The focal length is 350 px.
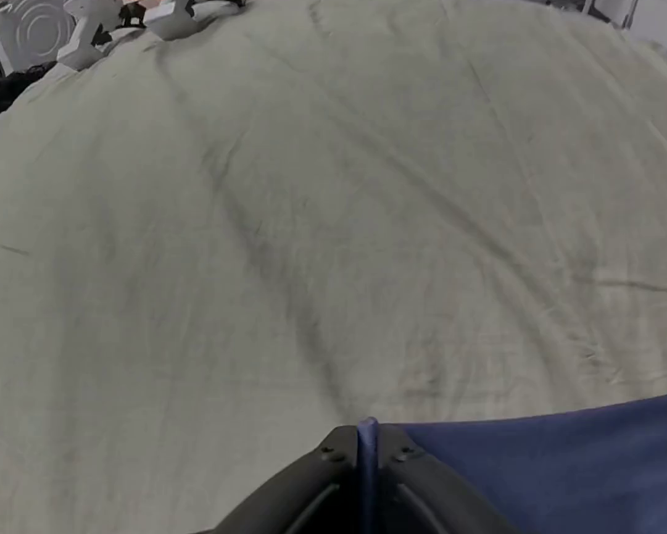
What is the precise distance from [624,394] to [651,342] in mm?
45

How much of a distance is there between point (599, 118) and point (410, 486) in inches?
15.61

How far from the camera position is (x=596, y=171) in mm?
230

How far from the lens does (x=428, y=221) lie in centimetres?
20.6

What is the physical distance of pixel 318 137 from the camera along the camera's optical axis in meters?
0.261

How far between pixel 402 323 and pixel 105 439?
163 mm

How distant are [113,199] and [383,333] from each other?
22.7cm

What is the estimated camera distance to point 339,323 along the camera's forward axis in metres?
0.173

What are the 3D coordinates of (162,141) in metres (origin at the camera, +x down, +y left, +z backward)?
(-0.113, 0.155, -0.283)

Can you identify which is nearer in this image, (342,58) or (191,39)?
(342,58)

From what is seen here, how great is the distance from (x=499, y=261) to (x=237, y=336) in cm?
15.0

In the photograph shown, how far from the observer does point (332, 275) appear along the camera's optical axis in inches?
7.45

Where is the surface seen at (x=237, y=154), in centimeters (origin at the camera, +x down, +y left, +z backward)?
(-8.6, 7.5, -25.7)

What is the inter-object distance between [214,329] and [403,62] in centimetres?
33.8

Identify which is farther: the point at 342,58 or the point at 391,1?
the point at 391,1

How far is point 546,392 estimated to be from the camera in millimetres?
143

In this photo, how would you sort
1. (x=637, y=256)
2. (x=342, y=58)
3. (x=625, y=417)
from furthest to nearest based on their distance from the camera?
(x=342, y=58)
(x=637, y=256)
(x=625, y=417)

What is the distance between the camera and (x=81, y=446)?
0.442 feet

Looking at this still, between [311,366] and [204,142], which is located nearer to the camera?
[311,366]

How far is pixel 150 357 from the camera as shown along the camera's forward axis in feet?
0.537

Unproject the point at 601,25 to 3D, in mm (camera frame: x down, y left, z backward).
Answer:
(-599, -622, -539)

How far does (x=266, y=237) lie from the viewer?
207 mm

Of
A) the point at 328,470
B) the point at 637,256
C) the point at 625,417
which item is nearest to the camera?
the point at 328,470
